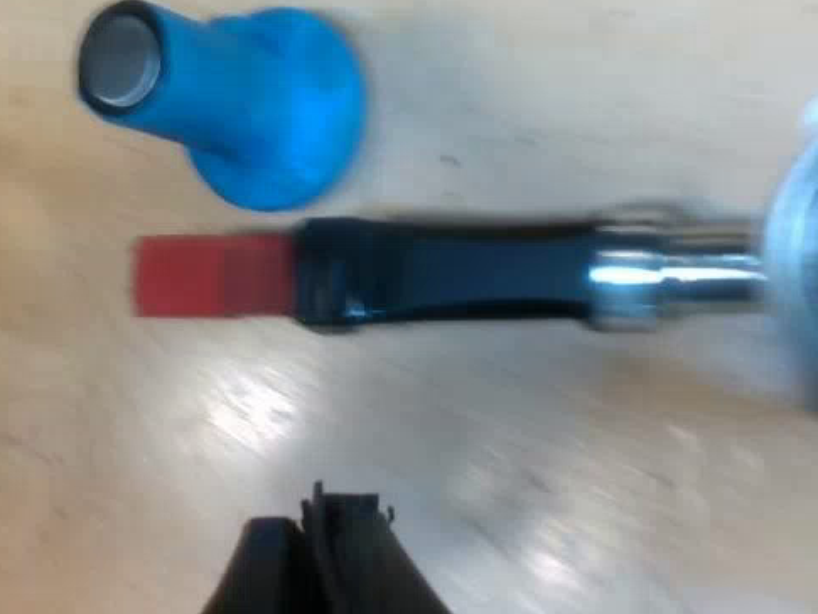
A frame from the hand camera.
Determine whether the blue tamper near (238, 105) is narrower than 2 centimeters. no
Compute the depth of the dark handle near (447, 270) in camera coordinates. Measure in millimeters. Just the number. 237
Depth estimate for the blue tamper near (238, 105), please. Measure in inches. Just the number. 9.6
